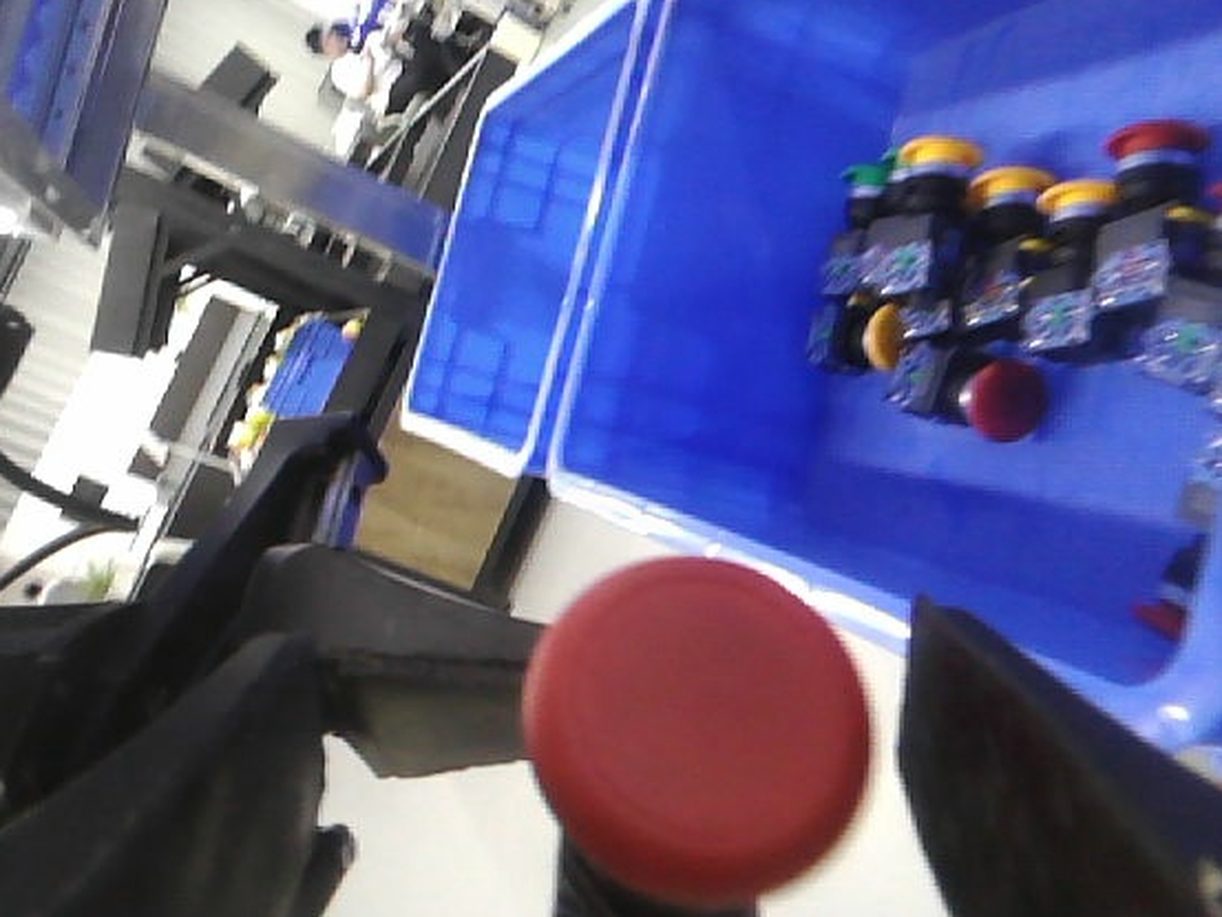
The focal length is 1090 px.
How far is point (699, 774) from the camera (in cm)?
11.1
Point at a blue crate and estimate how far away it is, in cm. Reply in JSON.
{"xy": [529, 224], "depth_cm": 104.5}
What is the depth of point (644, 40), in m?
0.654
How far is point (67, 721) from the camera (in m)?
0.158
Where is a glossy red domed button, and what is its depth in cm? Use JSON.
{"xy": [699, 717], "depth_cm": 11.5}
